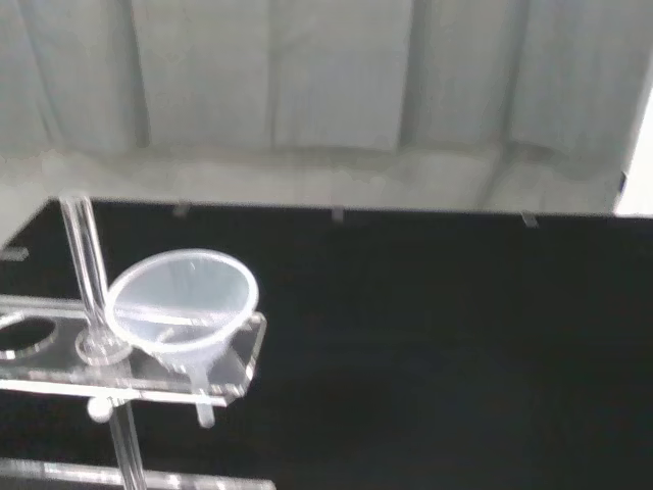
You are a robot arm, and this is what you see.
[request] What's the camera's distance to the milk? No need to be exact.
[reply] I don't see any milk in this image.
[request] Locate the funnel and estimate the distance from the camera (metres).
[reply] (184, 299), 0.41 meters
